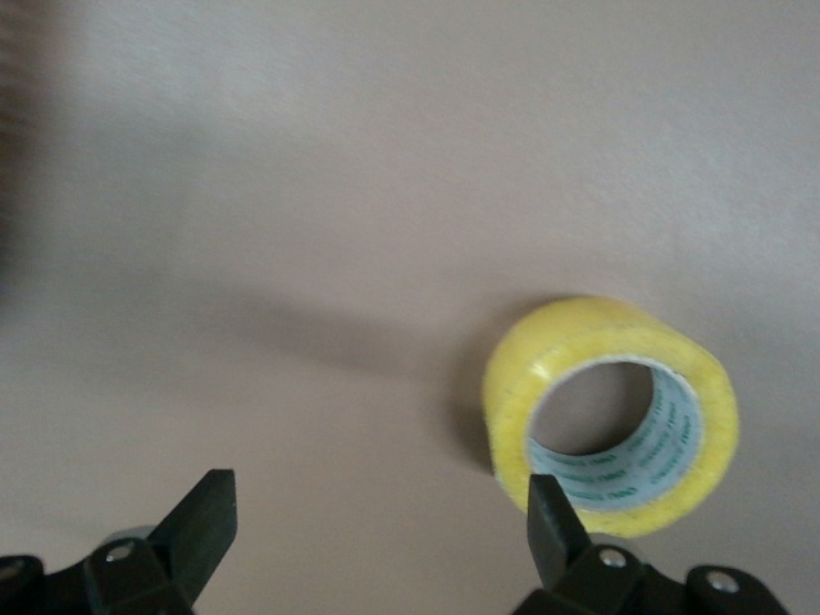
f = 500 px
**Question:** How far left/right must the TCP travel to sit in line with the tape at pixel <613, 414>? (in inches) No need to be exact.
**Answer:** Right by 5 in.

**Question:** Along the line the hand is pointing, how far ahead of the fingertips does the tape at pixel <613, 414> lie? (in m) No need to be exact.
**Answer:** 0.10 m.

